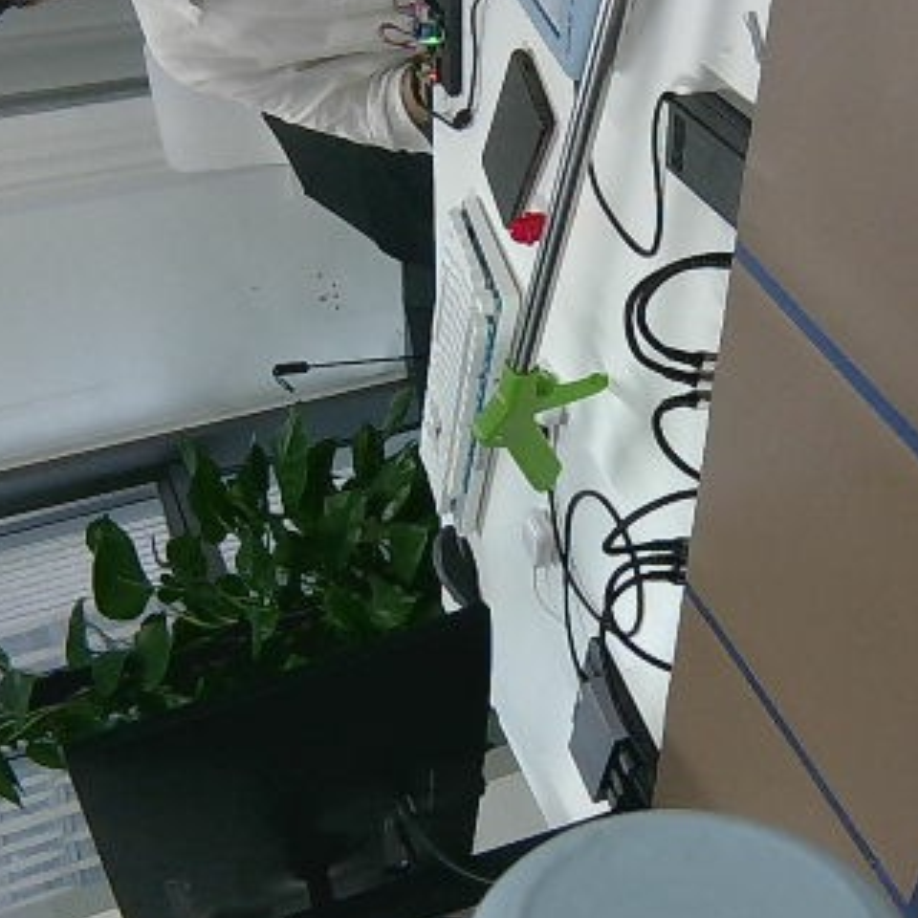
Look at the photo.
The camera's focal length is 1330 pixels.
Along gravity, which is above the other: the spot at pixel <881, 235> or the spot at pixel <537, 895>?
the spot at pixel <537, 895>
